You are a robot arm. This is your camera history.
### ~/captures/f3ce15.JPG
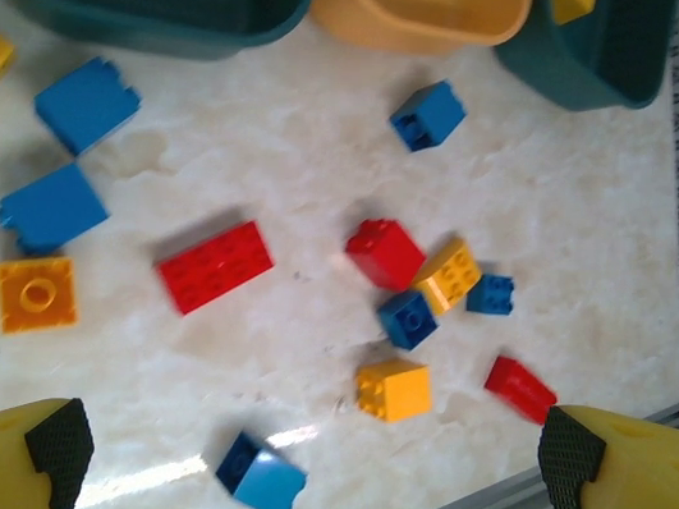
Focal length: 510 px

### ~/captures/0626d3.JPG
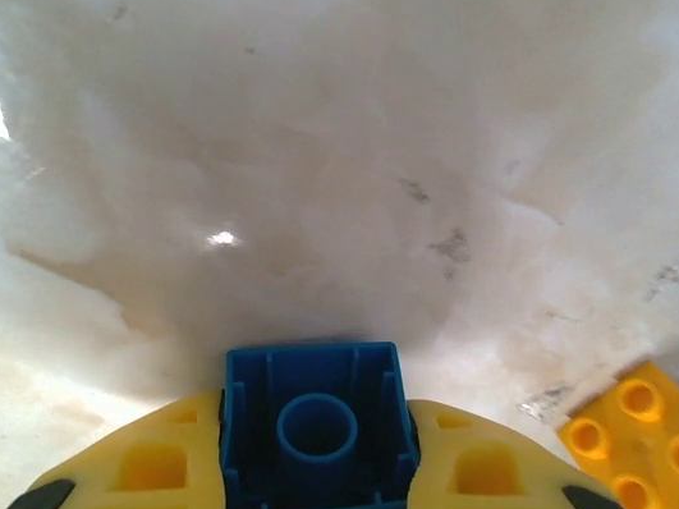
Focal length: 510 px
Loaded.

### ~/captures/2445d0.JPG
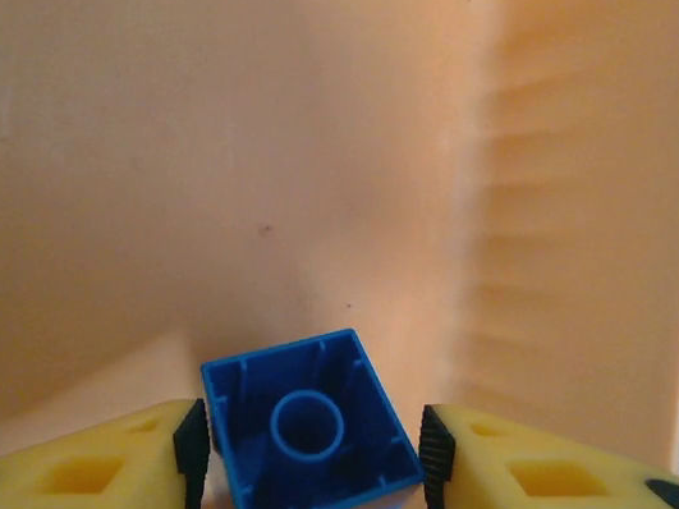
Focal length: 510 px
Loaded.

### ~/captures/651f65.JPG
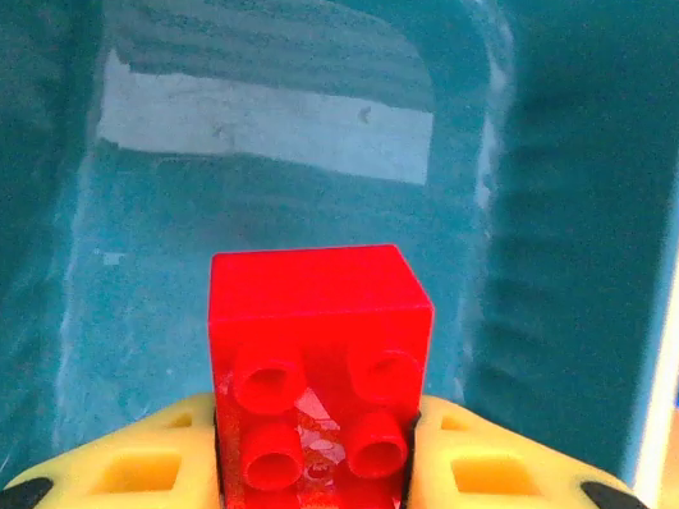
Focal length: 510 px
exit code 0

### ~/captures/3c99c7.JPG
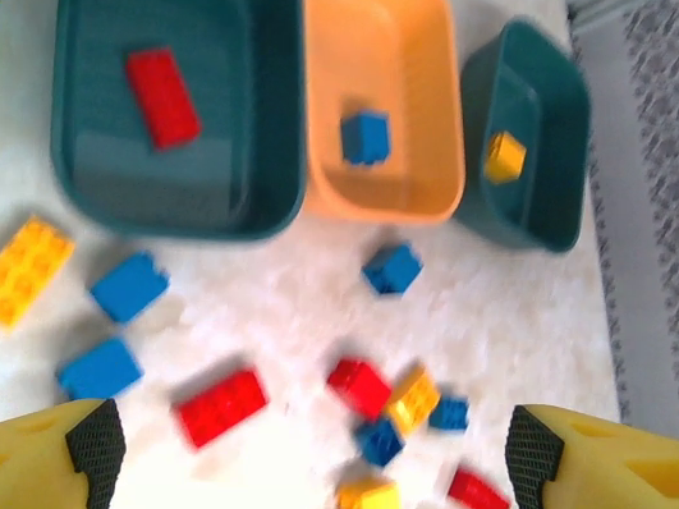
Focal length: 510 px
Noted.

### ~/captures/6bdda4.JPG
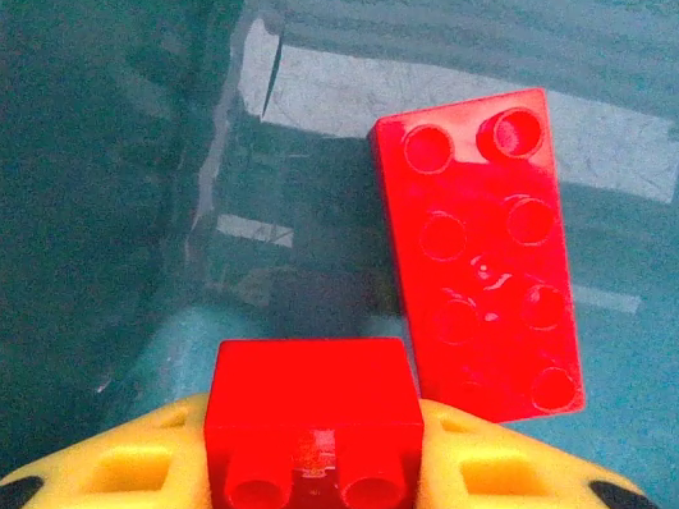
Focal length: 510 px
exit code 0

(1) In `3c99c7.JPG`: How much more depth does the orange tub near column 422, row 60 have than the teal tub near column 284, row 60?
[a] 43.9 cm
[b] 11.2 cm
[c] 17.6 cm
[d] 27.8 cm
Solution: b
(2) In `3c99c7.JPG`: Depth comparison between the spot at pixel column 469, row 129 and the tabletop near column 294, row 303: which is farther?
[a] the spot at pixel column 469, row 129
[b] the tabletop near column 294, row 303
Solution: a
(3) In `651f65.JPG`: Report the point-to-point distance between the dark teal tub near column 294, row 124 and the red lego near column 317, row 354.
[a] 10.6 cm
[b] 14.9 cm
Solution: a
